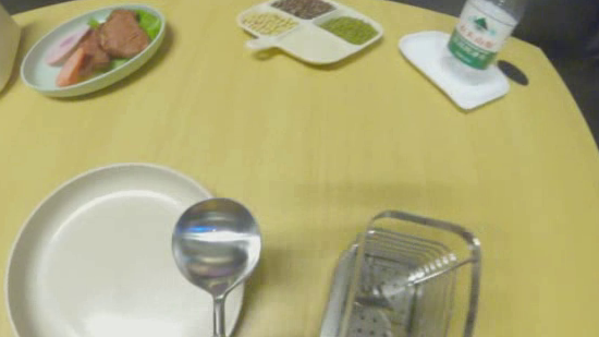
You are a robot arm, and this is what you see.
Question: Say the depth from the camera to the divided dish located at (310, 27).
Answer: Seen from the camera, the divided dish located at (310, 27) lies at a depth of 45.2 cm.

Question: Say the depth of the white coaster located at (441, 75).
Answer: Seen from the camera, the white coaster located at (441, 75) lies at a depth of 42.6 cm.

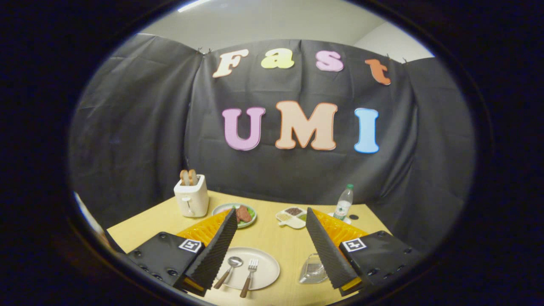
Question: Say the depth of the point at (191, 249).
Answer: Seen from the camera, the point at (191, 249) lies at a depth of 5.4 cm.

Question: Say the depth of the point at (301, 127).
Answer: Seen from the camera, the point at (301, 127) lies at a depth of 84.2 cm.

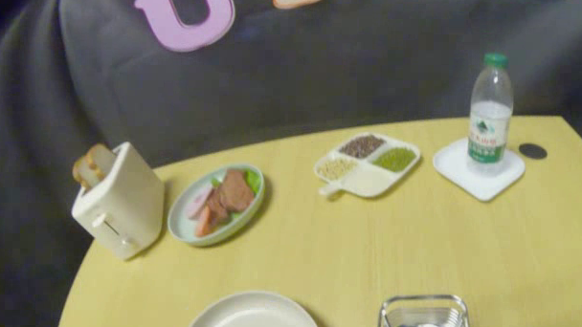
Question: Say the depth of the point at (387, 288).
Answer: Seen from the camera, the point at (387, 288) lies at a depth of 34.5 cm.

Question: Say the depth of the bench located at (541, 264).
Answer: Seen from the camera, the bench located at (541, 264) lies at a depth of 27.9 cm.

